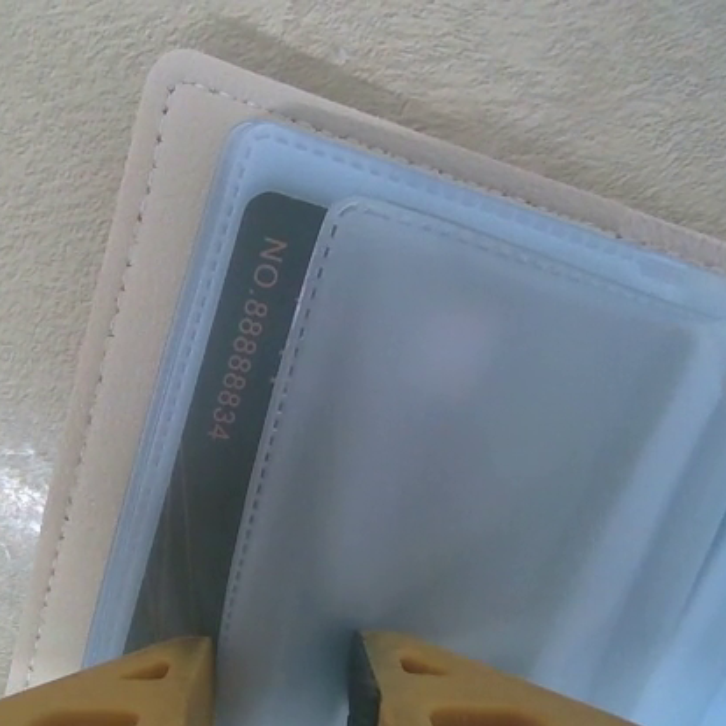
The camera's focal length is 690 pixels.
[request] Which sideways move, left or right, gets the gripper away from the dark credit card?
[reply] Right.
[request] Would the gripper's fingertips need to travel 3cm or less in a straight line to reach the card holder at (102, 404)?
[reply] No.
[request] Down or up — which way should the gripper shift in the frame to retreat from the dark credit card?
[reply] Down.
